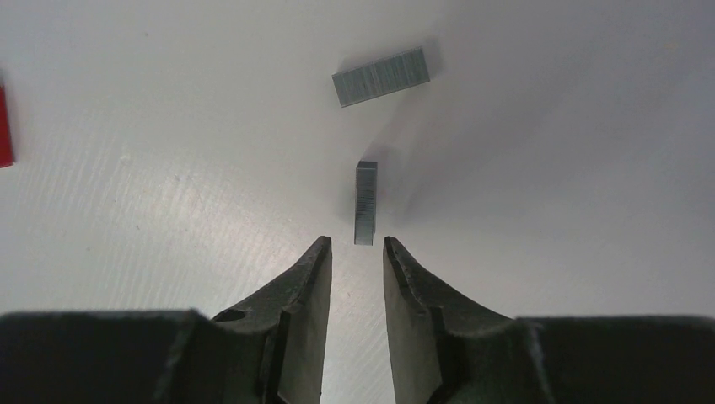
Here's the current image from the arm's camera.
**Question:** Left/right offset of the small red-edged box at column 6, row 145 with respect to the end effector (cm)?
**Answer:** 15.9 centimetres to the left.

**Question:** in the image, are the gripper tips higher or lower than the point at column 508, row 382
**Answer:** Higher.

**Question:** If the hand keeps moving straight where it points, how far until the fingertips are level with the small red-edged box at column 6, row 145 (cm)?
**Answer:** 4.4 centimetres.

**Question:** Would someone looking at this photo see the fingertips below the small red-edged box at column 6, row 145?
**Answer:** Yes.

